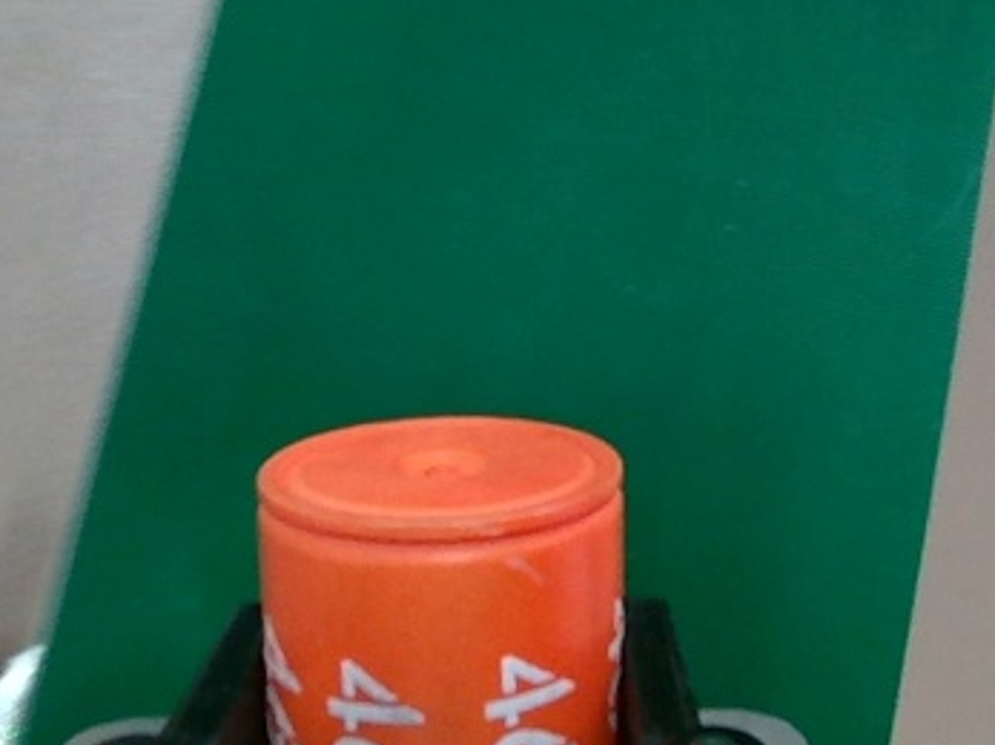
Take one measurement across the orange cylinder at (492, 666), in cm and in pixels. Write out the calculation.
Real size ≈ 4.2 cm
Edges: (265, 666), (620, 666)
Size in pixels = 620 - 265 = 355 px
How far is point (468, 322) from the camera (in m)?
0.194
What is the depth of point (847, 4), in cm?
21.4
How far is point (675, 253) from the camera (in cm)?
20.1
